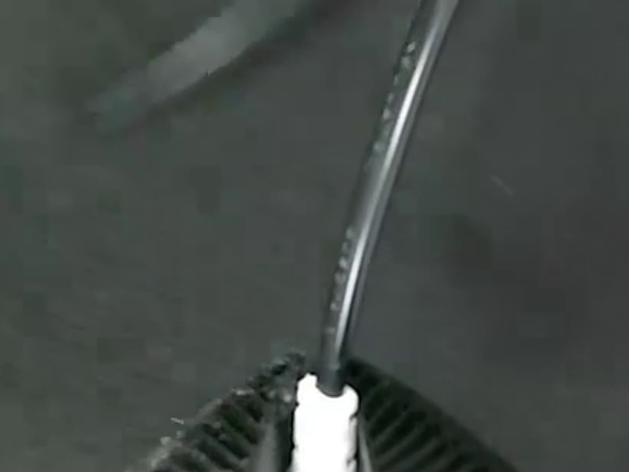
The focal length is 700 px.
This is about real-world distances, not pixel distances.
direct distance the point at <207, 8>–the point at <605, 454> = 156 millimeters
estimated depth of the point at <241, 175> = 167 millimeters
the point at <136, 400> camera depth = 189 millimeters
sensor-to-point at <207, 8> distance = 156 millimeters
distance to the point at <605, 454> minus distance to the point at <412, 401> = 77 millimeters
range the point at <136, 400> to the point at <626, 213> = 135 millimeters
the point at <626, 213> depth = 167 millimeters
depth at the point at <59, 372> = 187 millimeters
